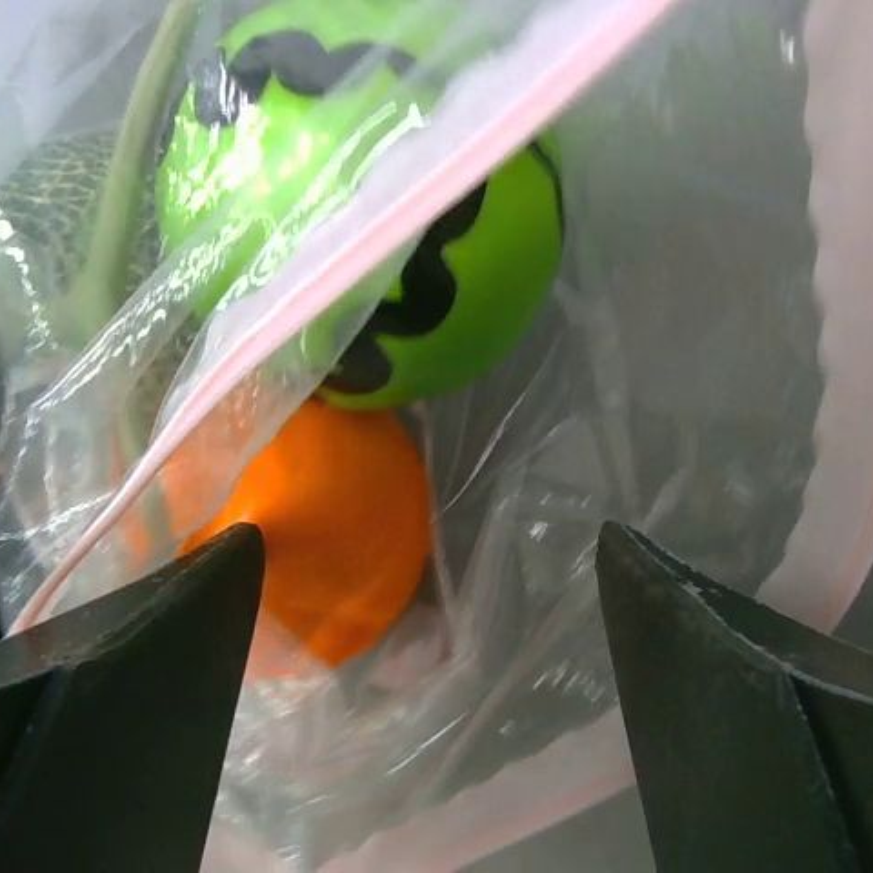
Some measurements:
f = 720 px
the orange fruit at column 321, row 530 distance (gripper tips) (m) = 0.026
the pink zip strip at column 866, row 311 distance (gripper tips) (m) = 0.118
the green fruit at column 499, row 270 distance (gripper tips) (m) = 0.056
the bag at column 664, row 437 distance (gripper tips) (m) = 0.075
